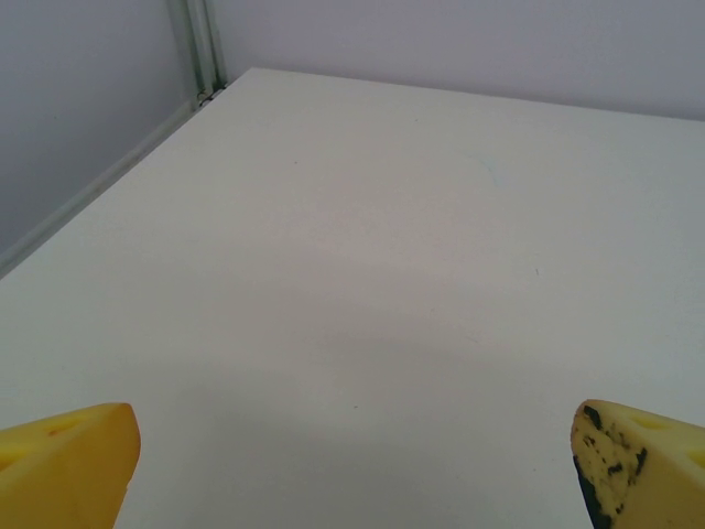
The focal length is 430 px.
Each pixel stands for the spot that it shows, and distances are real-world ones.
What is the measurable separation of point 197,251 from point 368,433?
147mm

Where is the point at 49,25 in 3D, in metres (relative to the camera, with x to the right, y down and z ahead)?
(-0.224, -0.178, 0.320)

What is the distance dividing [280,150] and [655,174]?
28.6 cm

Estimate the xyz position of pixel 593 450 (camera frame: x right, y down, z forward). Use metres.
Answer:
(0.050, 0.038, 0.088)

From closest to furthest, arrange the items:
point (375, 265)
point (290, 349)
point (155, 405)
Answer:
point (155, 405)
point (290, 349)
point (375, 265)

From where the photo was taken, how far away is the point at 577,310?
22.6 cm

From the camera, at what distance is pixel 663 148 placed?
1.145 feet

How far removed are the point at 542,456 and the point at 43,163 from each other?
15.28 inches

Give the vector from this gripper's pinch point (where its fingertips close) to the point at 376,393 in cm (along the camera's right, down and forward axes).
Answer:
(1.0, 2.3, 9.8)

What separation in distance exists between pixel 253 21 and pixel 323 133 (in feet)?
0.57

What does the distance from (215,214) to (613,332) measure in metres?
0.24

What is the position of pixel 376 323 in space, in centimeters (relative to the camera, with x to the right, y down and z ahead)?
(1.4, 3.0, 21.9)

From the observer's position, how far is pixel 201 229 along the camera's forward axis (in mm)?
272

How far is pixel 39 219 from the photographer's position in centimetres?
33.8

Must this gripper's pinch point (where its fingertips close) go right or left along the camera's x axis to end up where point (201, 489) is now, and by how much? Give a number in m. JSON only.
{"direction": "left", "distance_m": 0.058}

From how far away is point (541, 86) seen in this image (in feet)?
1.31

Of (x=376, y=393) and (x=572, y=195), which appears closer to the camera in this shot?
(x=376, y=393)

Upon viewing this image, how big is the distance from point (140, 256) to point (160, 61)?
27.8cm

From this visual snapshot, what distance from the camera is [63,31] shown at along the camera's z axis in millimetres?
331

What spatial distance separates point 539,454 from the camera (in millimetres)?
172

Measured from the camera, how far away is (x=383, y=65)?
0.43 metres

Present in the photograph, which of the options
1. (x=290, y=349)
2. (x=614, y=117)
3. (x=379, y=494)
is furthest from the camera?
(x=614, y=117)

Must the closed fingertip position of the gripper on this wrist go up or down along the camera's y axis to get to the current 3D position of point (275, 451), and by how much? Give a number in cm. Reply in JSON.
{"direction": "down", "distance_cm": 4.0}

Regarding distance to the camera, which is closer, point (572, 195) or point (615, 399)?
point (615, 399)

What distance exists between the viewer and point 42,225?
1.115 feet

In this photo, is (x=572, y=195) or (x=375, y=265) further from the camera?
(x=572, y=195)

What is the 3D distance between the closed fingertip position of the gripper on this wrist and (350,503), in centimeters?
8.5
